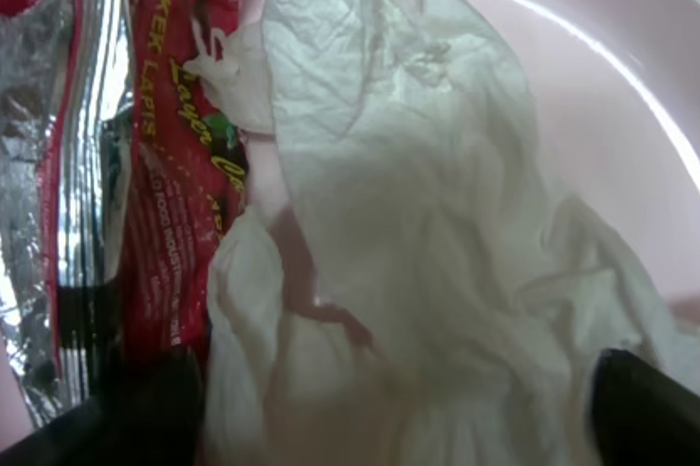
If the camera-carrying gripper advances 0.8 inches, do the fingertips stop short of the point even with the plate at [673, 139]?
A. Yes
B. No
A.
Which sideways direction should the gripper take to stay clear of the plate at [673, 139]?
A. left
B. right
A.
